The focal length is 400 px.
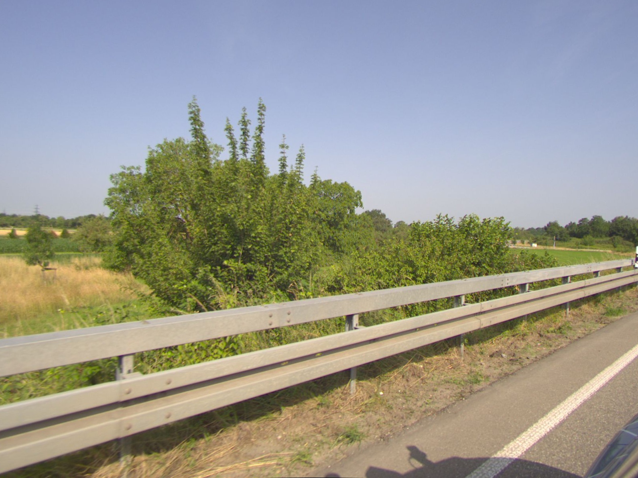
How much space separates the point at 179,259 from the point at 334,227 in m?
57.2

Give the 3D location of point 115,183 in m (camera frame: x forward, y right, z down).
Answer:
(33.64, -17.40, -4.59)

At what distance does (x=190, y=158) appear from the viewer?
105 feet

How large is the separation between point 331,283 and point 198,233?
10.4ft

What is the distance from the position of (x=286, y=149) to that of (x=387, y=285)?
16.6 feet

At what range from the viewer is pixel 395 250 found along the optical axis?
10464 millimetres

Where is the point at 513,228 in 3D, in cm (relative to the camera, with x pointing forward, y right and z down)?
(1214, 596, -30)

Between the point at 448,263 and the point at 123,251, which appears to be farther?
the point at 123,251

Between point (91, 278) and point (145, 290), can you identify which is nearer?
point (145, 290)

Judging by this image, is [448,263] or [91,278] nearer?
[448,263]

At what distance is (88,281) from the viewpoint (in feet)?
84.7

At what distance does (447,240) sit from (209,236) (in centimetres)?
658

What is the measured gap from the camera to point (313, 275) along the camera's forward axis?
334 inches

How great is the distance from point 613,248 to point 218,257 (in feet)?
61.9

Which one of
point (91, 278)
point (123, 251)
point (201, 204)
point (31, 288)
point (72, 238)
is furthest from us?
point (72, 238)

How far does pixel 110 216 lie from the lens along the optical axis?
31.7 m

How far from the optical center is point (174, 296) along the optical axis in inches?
268

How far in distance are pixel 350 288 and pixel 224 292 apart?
10.4 feet

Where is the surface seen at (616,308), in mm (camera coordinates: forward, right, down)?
(8036, 5983, 1353)

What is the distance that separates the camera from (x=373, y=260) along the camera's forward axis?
9832 mm

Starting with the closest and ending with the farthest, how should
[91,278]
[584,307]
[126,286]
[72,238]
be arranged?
1. [126,286]
2. [584,307]
3. [91,278]
4. [72,238]

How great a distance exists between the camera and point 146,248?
7359 mm

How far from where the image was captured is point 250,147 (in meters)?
6.62
